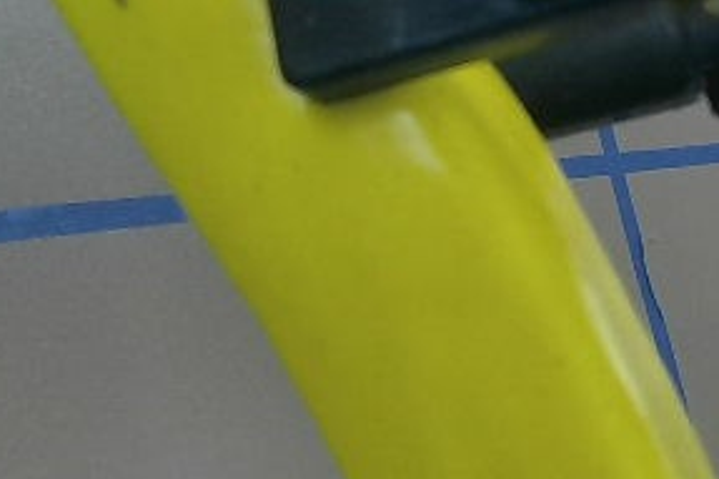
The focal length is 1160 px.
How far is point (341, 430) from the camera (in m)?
0.128
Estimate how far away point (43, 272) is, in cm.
35.6
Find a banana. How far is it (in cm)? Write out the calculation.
Pixel: (404, 236)
Edges: (276, 346), (576, 205)
Size in pixels = √((576 − 276)² + (346 − 205)²) = 331 px
Actual size ≈ 3.7 cm
Depth = focal length × actual size ÷ size in pixels = 1160 × 3.7 ÷ 331 = 13.0 cm
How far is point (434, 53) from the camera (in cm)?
11.0
